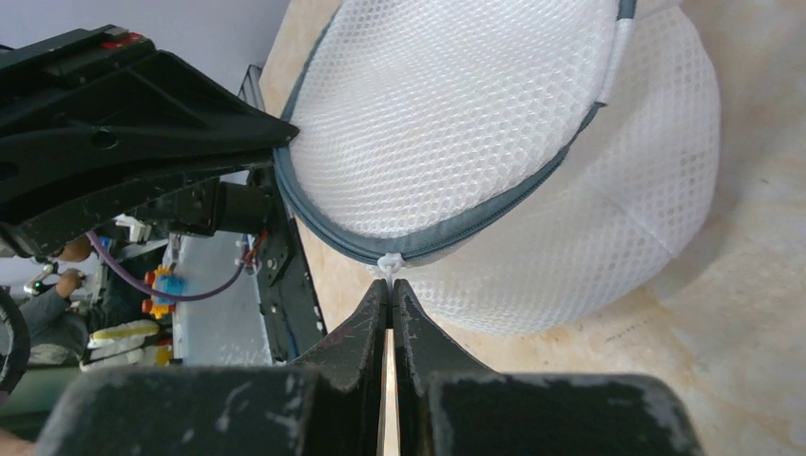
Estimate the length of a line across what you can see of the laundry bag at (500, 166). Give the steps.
Physical size: about 18.6 cm
Endpoints: (276, 166), (716, 166)
Apparent size = 716 - 276 = 440 px
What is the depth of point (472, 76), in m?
0.154
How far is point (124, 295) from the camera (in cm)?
259.9
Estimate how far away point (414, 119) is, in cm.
16.4
